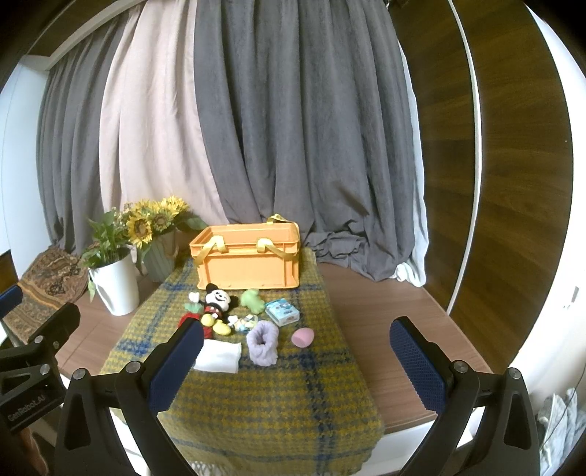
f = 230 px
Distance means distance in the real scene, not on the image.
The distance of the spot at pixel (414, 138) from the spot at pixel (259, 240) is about 53.7 centimeters.
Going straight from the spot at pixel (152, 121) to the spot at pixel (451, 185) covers 96.1 centimeters.
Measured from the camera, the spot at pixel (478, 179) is 34.9 centimeters away.
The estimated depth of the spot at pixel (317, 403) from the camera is 29.0 centimeters.
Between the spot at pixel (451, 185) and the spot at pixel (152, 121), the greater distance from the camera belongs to the spot at pixel (152, 121).
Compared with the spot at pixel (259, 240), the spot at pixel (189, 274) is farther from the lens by 14.1 centimeters.
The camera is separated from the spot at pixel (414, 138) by 54.2 centimeters.
